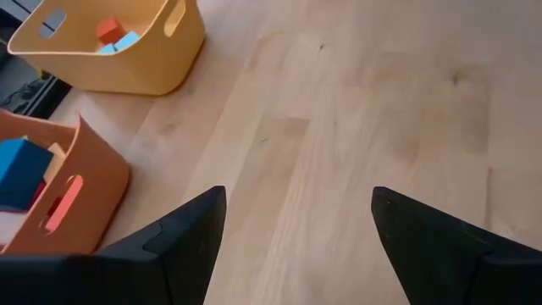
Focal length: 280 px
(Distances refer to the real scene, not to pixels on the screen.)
Operator: I'd like to know the distance between the spot at (91, 156) and the spot at (397, 282).
Robot: 25.2 cm
Operator: Which lies at a shorter distance from the camera: the spot at (495, 200) or the spot at (91, 156)?
Robot: The spot at (495, 200)
Operator: Which is the more distant of the spot at (397, 282) and the spot at (478, 107)?
Robot: The spot at (478, 107)
Operator: Find the distance between the spot at (253, 245) and the camera.
Robot: 21.5 cm
Operator: What distance is the spot at (328, 188) from the camera at?
Robot: 22.1 cm
Operator: From the camera, how far is the spot at (278, 246)?
Robot: 21.0 cm
